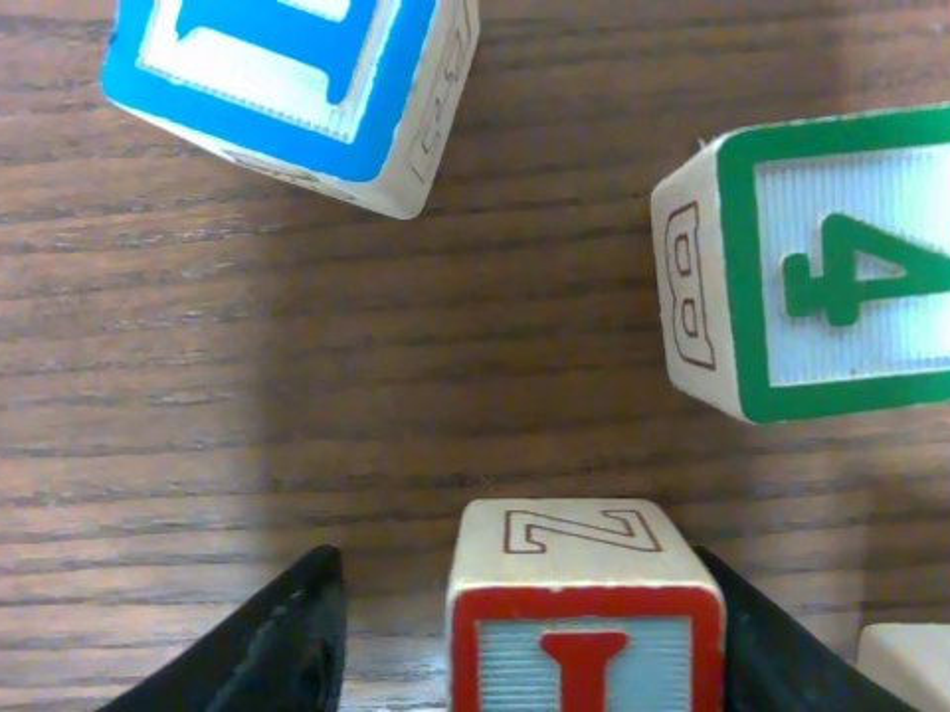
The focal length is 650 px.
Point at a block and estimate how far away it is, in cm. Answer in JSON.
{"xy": [836, 226], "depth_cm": 6.4}
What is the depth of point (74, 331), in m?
0.096
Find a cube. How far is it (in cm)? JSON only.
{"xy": [584, 600], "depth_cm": 6.7}
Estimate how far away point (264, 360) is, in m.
0.096
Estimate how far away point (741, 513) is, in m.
0.098
